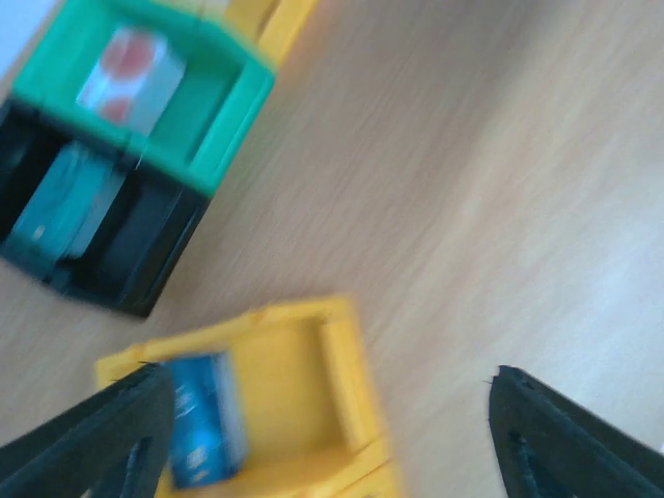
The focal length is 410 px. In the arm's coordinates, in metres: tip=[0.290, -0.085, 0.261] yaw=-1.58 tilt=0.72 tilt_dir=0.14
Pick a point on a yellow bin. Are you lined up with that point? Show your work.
Yellow bin: pixel (348, 363)
Where the gripper would land if lowered straight down: (372, 365)
Offset right in the picture ≈ -0.015 m
Offset up in the picture ≈ 0.002 m
Picture right, in the arm's axes = (cos(yaw), sin(yaw)) = (cos(-1.58), sin(-1.58)) = (-0.009, -1.000)
Picture up, in the arm's axes = (-sin(yaw), cos(yaw)) = (1.000, -0.009)
Move = offset right · picture right + offset up · picture up = -0.015 · (-0.009, -1.000) + 0.002 · (1.000, -0.009) = (0.002, 0.015) m
Goal = tip + move = (0.290, -0.085) + (0.002, 0.015) = (0.292, -0.070) m
Length of the move = √(0.002² + 0.015²) = 0.015 m
Lined up (within 0.02 m)? 0.015 < 0.02, so yes
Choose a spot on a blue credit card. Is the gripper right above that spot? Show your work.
Blue credit card: pixel (208, 430)
Where the gripper would land if lowered straight down: (372, 365)
Offset right in the picture ≈ -0.123 m
Offset up in the picture ≈ -0.049 m
Picture right, in the arm's axes = (cos(yaw), sin(yaw)) = (cos(-1.58), sin(-1.58)) = (-0.009, -1.000)
Picture up, in the arm's axes = (-sin(yaw), cos(yaw)) = (1.000, -0.009)
Move = offset right · picture right + offset up · picture up = -0.123 · (-0.009, -1.000) + (-0.049) · (1.000, -0.009) = (-0.048, 0.123) m
Goal = tip + move = (0.290, -0.085) + (-0.048, 0.123) = (0.242, 0.038) m
Length of the move = √((-0.048)² + 0.123²) = 0.132 m
Lined up (within 0.02 m)? 0.132 ≥ 0.02, so no
